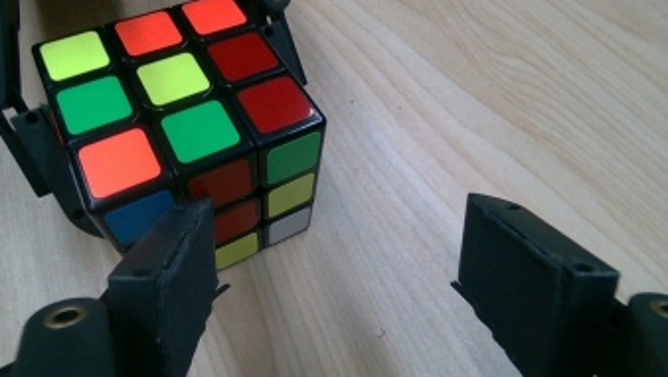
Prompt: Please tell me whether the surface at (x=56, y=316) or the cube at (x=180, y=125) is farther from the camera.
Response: cube at (x=180, y=125)

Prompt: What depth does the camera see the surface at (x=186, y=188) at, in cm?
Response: 8.0

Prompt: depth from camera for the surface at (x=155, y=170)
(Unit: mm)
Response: 76

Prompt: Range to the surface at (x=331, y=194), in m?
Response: 0.157

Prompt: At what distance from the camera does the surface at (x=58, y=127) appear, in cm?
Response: 7.9

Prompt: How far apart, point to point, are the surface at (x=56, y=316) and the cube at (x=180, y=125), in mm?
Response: 40

